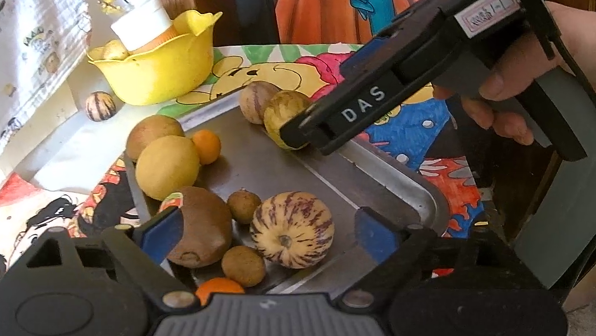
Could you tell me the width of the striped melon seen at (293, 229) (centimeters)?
~5.1 cm
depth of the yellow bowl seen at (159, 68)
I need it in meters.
~0.379 m
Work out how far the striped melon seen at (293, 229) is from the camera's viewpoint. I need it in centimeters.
~17.4 cm
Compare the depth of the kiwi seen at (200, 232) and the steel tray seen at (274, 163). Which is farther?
the steel tray
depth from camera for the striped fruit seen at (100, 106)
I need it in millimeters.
~423 mm
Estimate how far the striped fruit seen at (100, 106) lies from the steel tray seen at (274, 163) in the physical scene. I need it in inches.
~12.1 in
